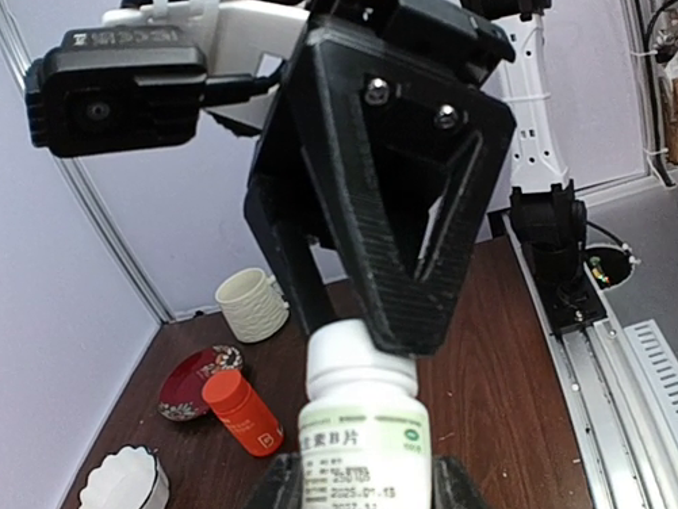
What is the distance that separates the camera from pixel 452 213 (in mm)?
109

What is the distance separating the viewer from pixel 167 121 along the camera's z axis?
0.13 metres

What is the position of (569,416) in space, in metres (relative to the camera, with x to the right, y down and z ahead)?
(0.225, 0.161, 0.391)

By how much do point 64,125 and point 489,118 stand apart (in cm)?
12.3

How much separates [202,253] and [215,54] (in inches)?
30.56

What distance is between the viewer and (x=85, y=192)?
0.82 meters

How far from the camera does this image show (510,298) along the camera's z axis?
1.876ft

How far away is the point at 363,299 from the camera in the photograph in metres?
0.10

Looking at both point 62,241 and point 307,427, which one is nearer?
point 307,427

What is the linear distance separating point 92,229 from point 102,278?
0.10 m

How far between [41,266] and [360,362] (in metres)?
0.80

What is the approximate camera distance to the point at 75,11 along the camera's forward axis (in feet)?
2.15

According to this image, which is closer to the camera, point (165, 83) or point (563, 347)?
point (165, 83)

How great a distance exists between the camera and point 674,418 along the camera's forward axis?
326mm

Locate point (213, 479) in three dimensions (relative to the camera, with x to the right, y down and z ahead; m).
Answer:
(-0.157, 0.277, 0.502)

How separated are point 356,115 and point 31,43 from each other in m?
0.93

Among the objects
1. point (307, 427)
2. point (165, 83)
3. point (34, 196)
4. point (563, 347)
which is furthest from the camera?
point (34, 196)

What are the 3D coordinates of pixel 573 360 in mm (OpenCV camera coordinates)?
(253, 117, 443)

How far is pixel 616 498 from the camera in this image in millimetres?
298

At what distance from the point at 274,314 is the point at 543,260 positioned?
0.41m

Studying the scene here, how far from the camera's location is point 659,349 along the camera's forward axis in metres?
0.39

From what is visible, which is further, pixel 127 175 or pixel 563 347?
pixel 127 175

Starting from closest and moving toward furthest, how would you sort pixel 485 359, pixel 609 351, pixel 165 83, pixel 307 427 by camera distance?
pixel 307 427, pixel 165 83, pixel 609 351, pixel 485 359
